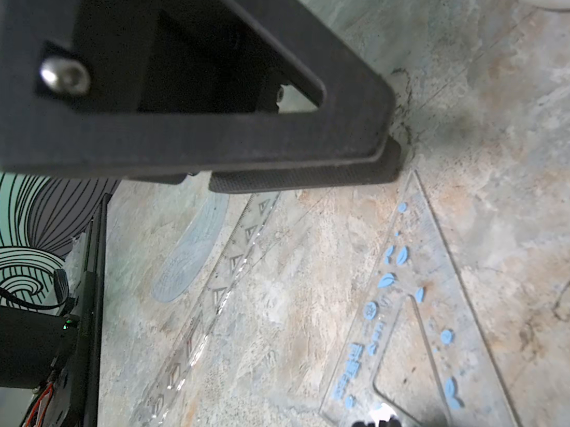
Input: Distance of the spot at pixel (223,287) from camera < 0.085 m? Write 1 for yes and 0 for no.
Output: 0
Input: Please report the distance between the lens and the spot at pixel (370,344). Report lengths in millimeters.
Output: 106 mm
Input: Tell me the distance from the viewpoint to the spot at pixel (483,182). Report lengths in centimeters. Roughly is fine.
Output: 10 cm
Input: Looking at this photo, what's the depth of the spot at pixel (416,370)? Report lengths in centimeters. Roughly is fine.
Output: 9 cm
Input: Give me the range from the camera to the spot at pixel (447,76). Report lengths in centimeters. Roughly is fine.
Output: 13 cm
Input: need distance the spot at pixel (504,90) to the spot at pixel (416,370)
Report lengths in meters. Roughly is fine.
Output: 0.09 m
